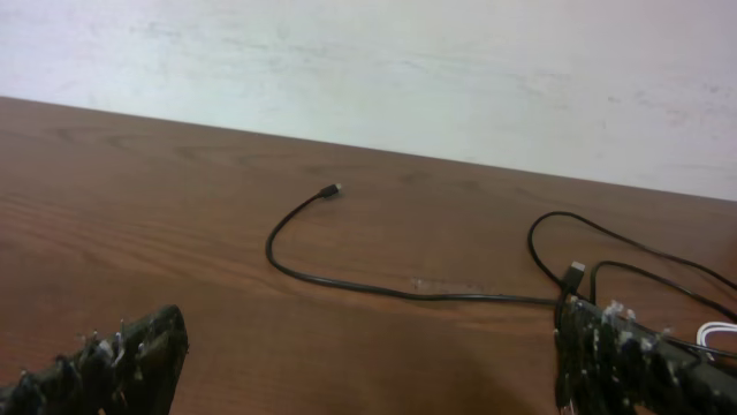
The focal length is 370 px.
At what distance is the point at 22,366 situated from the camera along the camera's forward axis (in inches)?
9.90

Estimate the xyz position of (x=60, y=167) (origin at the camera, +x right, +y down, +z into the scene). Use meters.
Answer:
(-0.391, -0.049, 0.475)

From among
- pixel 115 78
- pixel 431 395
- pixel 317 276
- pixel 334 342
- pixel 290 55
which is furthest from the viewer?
pixel 115 78

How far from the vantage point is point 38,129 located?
56.5 cm

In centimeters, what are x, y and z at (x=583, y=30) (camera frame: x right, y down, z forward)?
(28.9, -23.2, 49.0)

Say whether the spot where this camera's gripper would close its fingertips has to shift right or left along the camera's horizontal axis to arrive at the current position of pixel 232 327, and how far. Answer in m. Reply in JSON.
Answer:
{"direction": "left", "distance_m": 0.105}

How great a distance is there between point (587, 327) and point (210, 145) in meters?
0.58

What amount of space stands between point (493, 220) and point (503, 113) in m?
0.19

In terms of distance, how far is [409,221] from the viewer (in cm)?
44.5

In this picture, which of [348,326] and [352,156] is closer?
[348,326]

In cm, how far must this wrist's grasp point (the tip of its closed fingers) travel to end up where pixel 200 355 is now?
22.5

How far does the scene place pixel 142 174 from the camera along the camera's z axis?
48.0 centimetres

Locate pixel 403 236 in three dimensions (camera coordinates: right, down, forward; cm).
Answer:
(4.3, 3.4, 41.6)

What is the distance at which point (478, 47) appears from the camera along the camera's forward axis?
1.686ft

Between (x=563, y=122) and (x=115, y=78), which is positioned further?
(x=115, y=78)

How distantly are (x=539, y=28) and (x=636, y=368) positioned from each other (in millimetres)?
534

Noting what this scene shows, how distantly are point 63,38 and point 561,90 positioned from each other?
761mm

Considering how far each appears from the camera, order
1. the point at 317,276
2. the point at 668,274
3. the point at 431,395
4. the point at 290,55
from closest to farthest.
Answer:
the point at 431,395
the point at 317,276
the point at 668,274
the point at 290,55

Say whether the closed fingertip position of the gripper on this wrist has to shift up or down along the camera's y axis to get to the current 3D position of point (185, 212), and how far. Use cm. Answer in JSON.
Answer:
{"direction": "up", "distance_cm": 2.7}

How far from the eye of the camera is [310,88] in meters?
0.57

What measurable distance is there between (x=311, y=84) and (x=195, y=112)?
20.8 centimetres

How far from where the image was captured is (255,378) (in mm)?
259

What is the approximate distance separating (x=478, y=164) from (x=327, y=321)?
40.0 centimetres

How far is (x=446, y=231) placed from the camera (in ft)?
1.43

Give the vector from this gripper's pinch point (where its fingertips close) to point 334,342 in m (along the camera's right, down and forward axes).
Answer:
(-0.024, 0.072, 0.196)

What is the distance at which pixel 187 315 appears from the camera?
11.78 inches

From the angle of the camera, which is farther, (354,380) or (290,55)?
(290,55)
